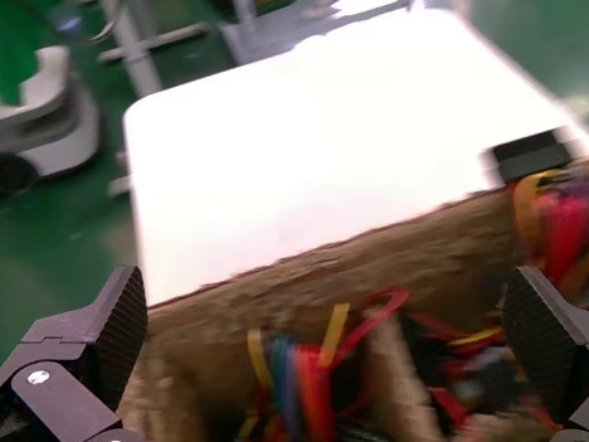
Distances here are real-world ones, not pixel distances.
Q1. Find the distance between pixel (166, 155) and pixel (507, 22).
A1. Around 6.2 ft.

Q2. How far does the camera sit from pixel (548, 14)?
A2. Around 7.3 ft.

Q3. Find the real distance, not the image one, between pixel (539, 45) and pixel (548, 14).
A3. Around 0.8 ft.

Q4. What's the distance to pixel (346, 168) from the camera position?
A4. Around 2.4 ft.

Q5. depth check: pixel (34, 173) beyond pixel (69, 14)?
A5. No.

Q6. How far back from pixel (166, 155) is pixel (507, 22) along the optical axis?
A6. Around 4.7 ft.

